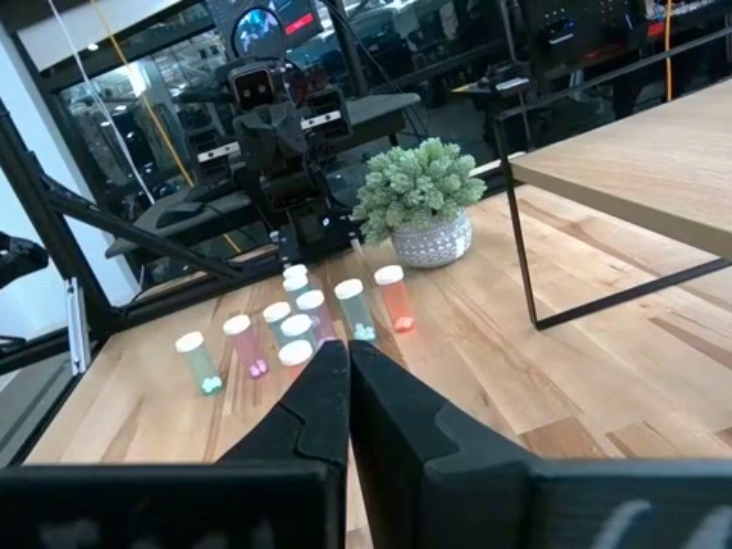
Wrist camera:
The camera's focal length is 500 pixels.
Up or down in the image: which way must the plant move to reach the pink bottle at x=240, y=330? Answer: Down
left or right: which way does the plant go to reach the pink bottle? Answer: Left
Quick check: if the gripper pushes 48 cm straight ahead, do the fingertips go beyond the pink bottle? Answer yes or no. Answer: Yes
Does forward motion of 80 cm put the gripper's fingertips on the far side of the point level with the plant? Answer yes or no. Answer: Yes
